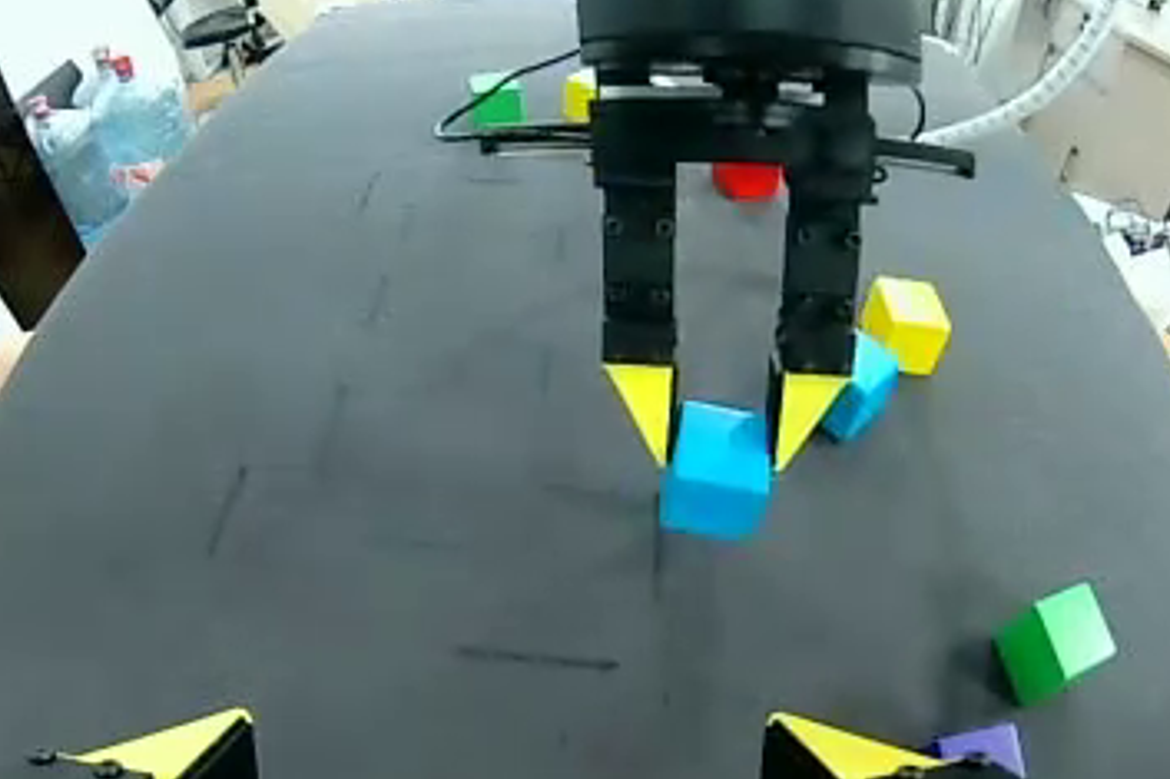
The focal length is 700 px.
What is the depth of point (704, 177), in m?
0.371
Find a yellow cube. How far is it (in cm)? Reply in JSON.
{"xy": [906, 313], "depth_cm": 25.7}
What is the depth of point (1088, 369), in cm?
27.5
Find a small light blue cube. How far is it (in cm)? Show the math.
Location: (714, 495)
Edges: (708, 536), (730, 409)
Size in pixels = √((730 − 708)² + (536 − 409)²) = 129 px
Physical size ≈ 4.1 cm
Depth = focal length × physical size / size in pixels = 700 × 4.1 / 129 = 22.2 cm
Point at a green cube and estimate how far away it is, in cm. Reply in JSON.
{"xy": [1058, 638], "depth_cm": 17.2}
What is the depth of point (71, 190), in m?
1.534
